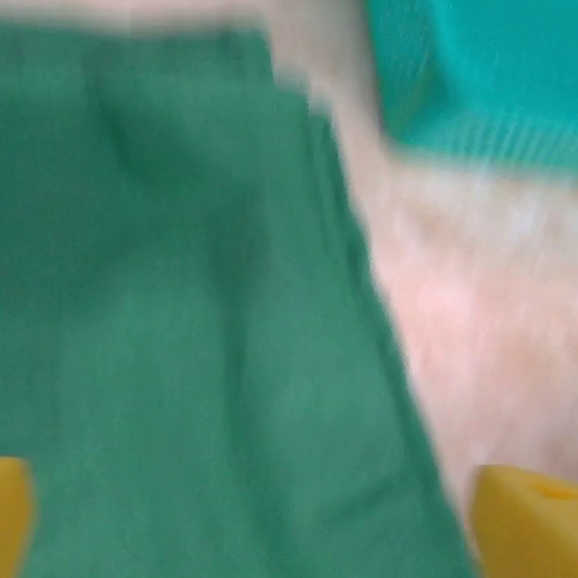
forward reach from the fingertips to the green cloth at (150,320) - 17.0 centimetres
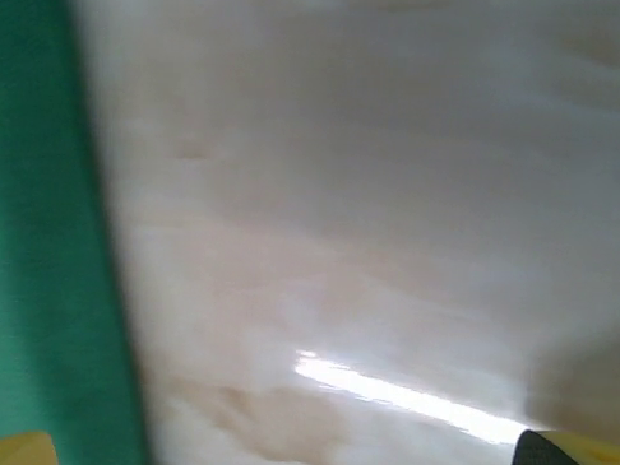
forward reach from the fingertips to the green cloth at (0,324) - 5.2 centimetres
